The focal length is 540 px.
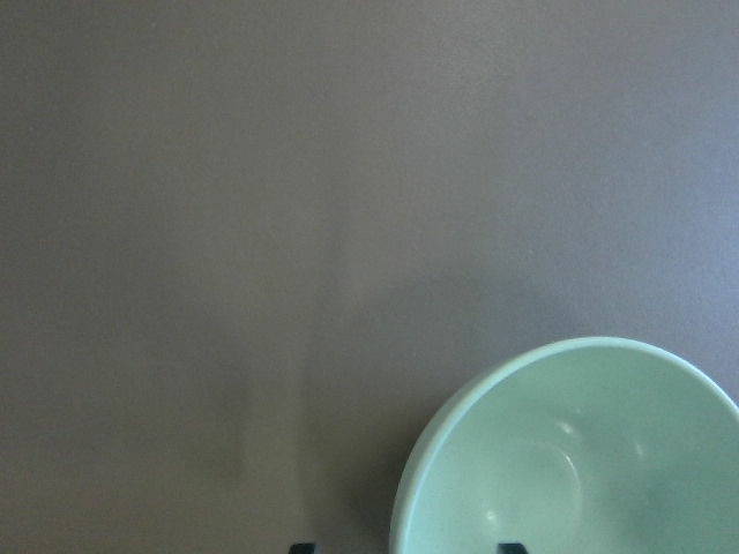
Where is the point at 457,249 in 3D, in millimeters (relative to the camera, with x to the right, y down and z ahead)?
(36, -13, 222)

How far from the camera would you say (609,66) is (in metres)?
0.246

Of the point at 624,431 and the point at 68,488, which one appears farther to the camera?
the point at 624,431

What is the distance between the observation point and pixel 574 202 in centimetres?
23.5

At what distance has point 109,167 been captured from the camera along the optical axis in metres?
0.196

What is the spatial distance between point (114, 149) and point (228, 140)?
41 mm

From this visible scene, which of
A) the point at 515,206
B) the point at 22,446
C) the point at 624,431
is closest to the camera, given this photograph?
the point at 22,446

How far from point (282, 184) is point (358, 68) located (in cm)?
5.8

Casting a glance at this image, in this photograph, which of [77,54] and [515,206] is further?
[515,206]

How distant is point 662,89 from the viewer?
251 mm

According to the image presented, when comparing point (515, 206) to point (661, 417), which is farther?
point (515, 206)

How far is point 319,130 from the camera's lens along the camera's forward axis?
21.4cm

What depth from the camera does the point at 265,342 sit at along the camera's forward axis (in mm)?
202

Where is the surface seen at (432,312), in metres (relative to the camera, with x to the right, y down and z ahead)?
(0.025, 0.013, 0.217)

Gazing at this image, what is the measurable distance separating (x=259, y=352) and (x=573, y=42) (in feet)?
0.638

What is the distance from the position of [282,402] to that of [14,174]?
12.5cm

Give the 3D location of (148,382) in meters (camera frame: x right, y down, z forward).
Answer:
(-0.079, 0.037, 0.192)

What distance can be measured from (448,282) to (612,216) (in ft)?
0.274

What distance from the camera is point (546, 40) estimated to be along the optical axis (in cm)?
24.0

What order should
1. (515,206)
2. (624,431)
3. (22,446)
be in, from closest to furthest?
(22,446), (624,431), (515,206)

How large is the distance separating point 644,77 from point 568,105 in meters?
0.044

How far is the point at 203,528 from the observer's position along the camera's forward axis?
0.191m

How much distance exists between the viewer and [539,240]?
230mm
